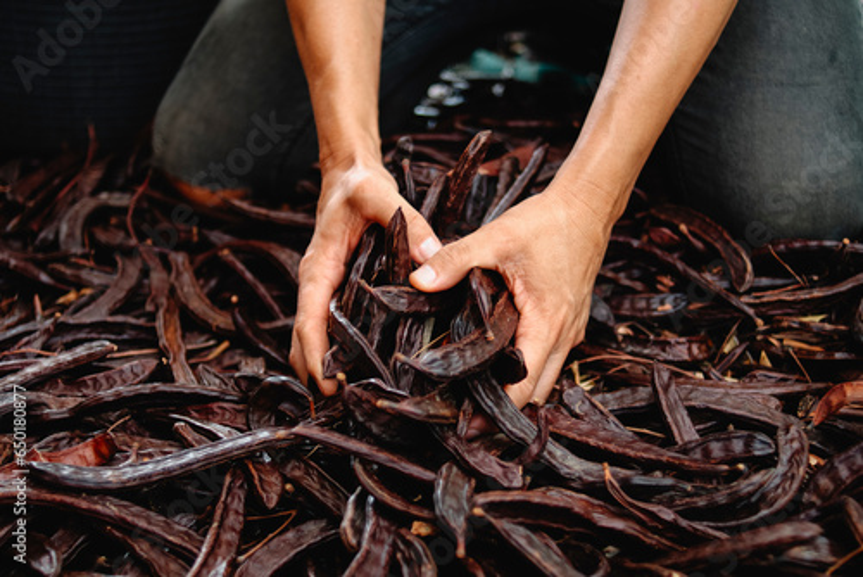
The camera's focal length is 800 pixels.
**Question:** Distance of the curved carob pod seen at (468, 348) from the lens?
[A] 25.6 in
[B] 40.0 in
**Answer:** [A]

**Question:** Give me the range from the camera to pixel (756, 348).
[A] 8.0 in
[B] 33.8 in
[C] 69.7 in
[D] 16.4 in
**Answer:** [B]

**Question:** Report the point-to-point distance between pixel (756, 348) and the curved carob pod seen at (468, 348).
[A] 7.1 in
[B] 3.3 in
[C] 15.1 in
[D] 1.6 in
**Answer:** [C]

**Question:** how far away is pixel (397, 254) from the camera in this shot
[A] 3.4 in
[B] 6.8 in
[C] 28.1 in
[D] 13.8 in
**Answer:** [C]

**Question:** Now determine: pixel (321, 49) or pixel (680, 12), which is farther from the camera?
[A] pixel (680, 12)
[B] pixel (321, 49)
**Answer:** [B]

